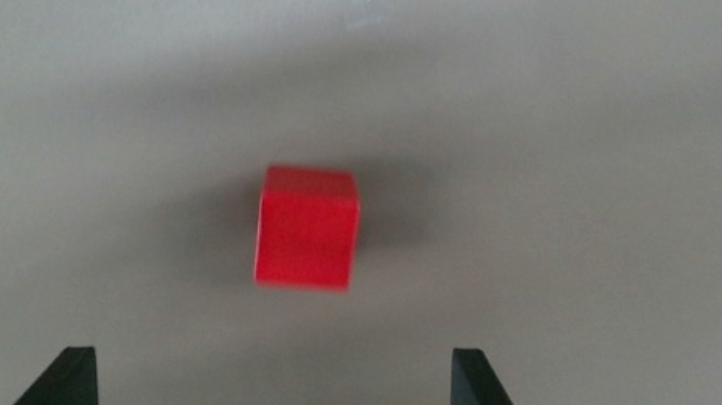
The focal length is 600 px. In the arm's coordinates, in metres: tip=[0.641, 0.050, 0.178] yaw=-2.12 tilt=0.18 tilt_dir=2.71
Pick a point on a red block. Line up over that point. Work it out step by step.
Red block: pixel (311, 207)
Spot straight below the gripper: (286, 187)
Offset right in the image ≈ 0.012 m
Offset up in the image ≈ -0.008 m
Image right, in the arm's axes = (cos(yaw), sin(yaw)) = (cos(-2.12), sin(-2.12)) = (-0.522, -0.853)
Image up, in the arm's axes = (-sin(yaw), cos(yaw)) = (0.853, -0.522)
Move = offset right × image right + offset up × image up = 0.012 × (-0.522, -0.853) + (-0.008) × (0.853, -0.522) = (-0.013, -0.006) m
New position = tip + move = (0.641, 0.050) + (-0.013, -0.006) = (0.628, 0.044) m
Length of the move = √((-0.013)² + (-0.006)²) = 0.014 m
Lined up already (within 0.02 m)? 0.014 < 0.02, so yes
